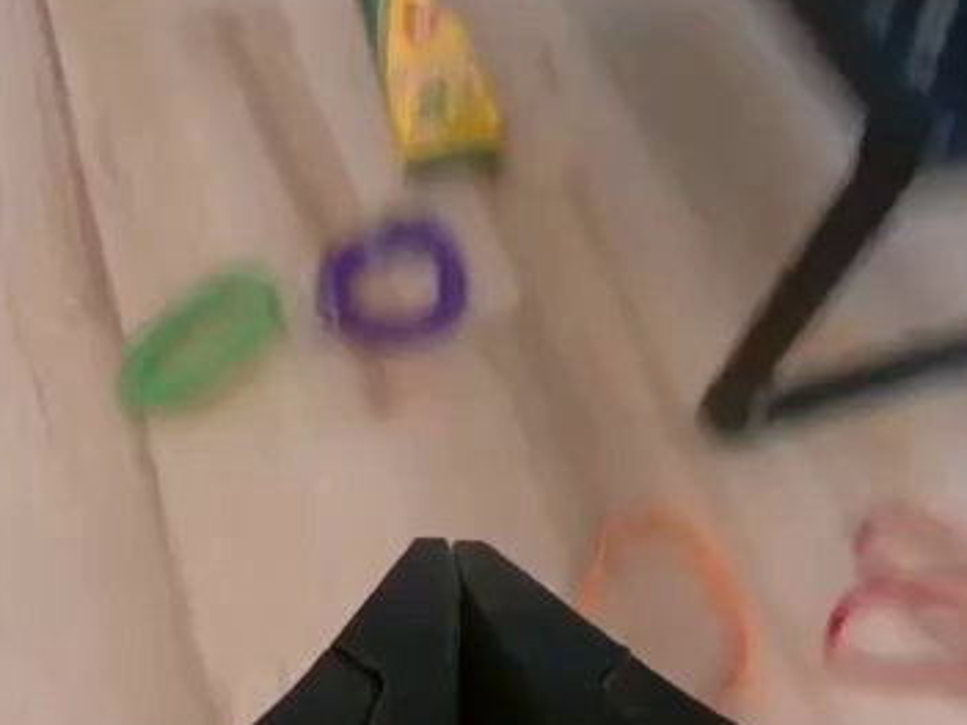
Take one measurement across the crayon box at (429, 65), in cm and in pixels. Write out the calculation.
Actual size ≈ 4.0 cm
Edge pixels: (377, 78), (478, 53)
Apparent size = √((478 − 377)² + (78 − 53)²) = 104 px
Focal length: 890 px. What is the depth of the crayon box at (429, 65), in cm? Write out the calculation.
Distance from the camera = focal length × actual size / apparent size = 890 × 4.0 / 104 = 34.2 cm
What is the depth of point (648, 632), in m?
0.26
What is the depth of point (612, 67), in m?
0.35
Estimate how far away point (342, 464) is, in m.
0.28
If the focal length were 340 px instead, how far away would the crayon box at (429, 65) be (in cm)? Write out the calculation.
Distance from the camera = focal length × actual size / apparent size = 340 × 4.0 / 104 = 13.1 cm
